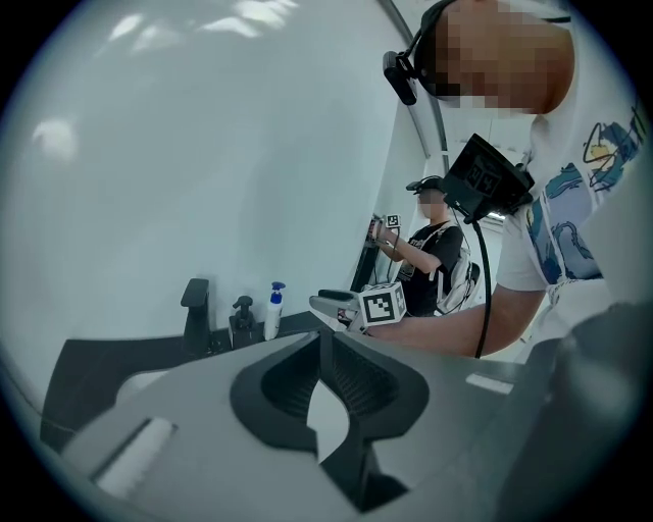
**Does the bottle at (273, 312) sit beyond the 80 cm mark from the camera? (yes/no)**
No.

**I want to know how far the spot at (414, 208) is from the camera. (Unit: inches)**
77.9 in.

